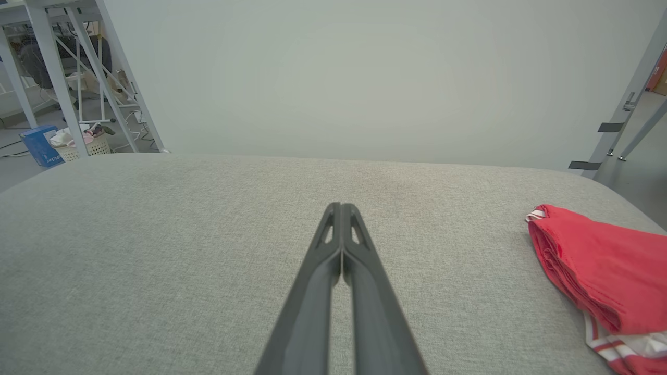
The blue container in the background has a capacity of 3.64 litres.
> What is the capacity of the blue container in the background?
The blue container has a capacity of 3.64 litres.
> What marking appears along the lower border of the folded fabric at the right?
The lower border of the folded fabric has white stripes.
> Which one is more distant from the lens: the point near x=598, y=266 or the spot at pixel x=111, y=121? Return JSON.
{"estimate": "spot at pixel x=111, y=121"}
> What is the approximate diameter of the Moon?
The Moon is approximately 3,474 kilometres in diameter.
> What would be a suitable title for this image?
Robotic Gripper Beside a Folded Red Cloth
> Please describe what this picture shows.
The picture shows a pair of dark gripper fingers above a pale grey textured surface, with a folded red cloth at the right, a plain pale panel behind it, and metal framing in the background.
